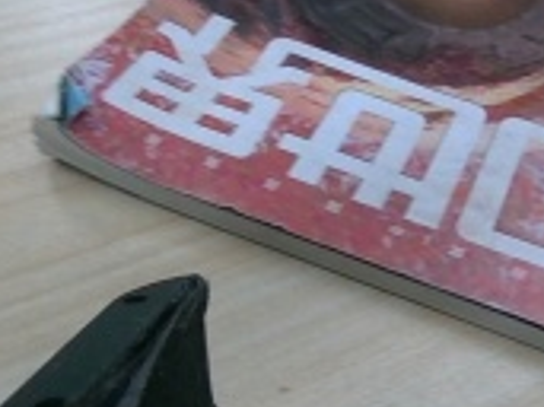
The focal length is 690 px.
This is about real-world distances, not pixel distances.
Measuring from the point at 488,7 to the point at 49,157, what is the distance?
12.0 cm

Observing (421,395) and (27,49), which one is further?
(27,49)

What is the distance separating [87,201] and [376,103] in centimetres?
6.9

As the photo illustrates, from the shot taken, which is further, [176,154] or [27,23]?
[27,23]

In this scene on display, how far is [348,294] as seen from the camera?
5.60 inches

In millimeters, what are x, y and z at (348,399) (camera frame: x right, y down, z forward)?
(14, 37, 128)

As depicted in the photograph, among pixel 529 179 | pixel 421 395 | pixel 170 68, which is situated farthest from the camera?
pixel 170 68

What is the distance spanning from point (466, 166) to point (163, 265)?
0.070 metres

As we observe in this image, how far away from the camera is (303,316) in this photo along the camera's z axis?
5.48 inches

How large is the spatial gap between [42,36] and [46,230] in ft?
0.202

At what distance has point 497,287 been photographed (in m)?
0.135

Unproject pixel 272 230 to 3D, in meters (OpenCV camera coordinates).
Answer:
(0.001, 0.006, 0.147)

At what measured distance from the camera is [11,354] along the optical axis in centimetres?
13.7

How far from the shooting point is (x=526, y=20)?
0.186m

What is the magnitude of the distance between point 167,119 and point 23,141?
0.033 metres

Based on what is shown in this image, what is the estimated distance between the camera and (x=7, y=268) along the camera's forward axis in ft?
0.490

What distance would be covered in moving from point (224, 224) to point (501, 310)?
0.202 ft

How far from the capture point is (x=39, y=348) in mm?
138

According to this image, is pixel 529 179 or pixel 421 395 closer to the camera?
pixel 421 395

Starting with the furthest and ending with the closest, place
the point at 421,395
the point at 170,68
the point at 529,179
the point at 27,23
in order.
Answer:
the point at 27,23 > the point at 170,68 > the point at 529,179 > the point at 421,395

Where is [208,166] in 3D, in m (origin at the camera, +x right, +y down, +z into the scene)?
(-0.013, -0.008, 0.156)

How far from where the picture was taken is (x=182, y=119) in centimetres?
16.5

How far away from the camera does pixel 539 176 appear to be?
153 mm
